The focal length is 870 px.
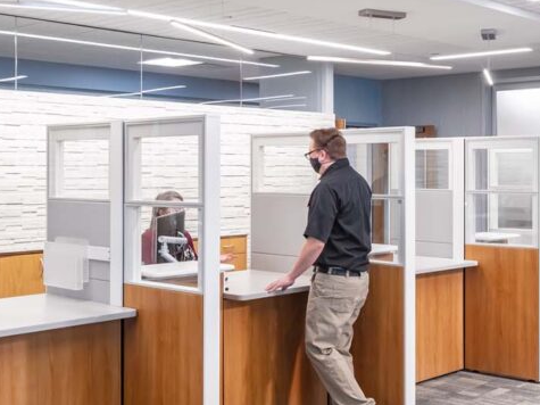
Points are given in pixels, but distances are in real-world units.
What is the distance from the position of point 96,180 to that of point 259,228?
222 centimetres

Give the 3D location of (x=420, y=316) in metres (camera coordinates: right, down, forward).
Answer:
(0.86, 0.65, 4.87)

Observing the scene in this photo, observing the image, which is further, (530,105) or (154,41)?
(530,105)

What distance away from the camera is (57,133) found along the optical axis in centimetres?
380

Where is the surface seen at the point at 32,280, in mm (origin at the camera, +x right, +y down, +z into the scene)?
(-1586, 528, 5991)

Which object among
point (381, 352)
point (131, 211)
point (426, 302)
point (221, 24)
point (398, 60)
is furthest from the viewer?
point (398, 60)

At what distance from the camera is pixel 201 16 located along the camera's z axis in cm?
638

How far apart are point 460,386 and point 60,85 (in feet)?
11.9

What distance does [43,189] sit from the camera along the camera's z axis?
6078 millimetres

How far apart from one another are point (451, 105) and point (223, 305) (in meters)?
6.46

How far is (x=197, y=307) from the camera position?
3.06 meters

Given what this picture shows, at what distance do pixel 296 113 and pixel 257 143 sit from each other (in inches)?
142

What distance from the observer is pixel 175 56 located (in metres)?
7.11

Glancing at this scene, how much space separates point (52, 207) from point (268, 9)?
2739 mm

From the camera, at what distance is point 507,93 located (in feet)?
30.0

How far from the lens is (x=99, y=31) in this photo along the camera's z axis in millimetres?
6675

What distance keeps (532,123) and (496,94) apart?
562mm

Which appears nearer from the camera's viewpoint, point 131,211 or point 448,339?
point 131,211

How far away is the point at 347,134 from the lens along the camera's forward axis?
409 centimetres

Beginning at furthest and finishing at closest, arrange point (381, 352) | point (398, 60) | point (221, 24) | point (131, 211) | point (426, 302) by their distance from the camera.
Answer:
point (398, 60)
point (221, 24)
point (426, 302)
point (381, 352)
point (131, 211)

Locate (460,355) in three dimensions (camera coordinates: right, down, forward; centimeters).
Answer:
(116, 93, 517)

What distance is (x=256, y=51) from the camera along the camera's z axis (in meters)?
7.82

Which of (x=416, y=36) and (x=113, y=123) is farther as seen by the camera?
(x=416, y=36)
